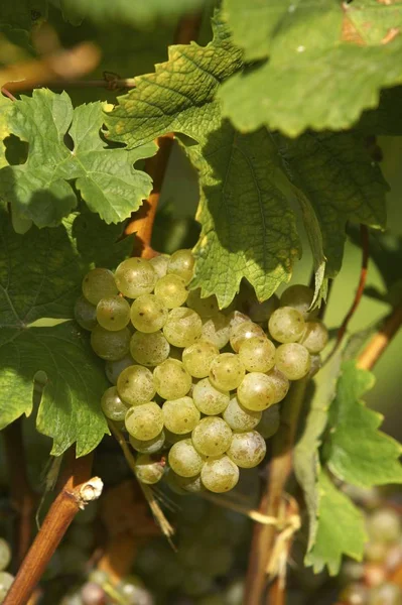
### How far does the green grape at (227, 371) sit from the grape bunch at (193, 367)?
0.013 meters

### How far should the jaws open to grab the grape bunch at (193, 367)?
0.091 meters

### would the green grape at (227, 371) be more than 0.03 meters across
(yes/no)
No

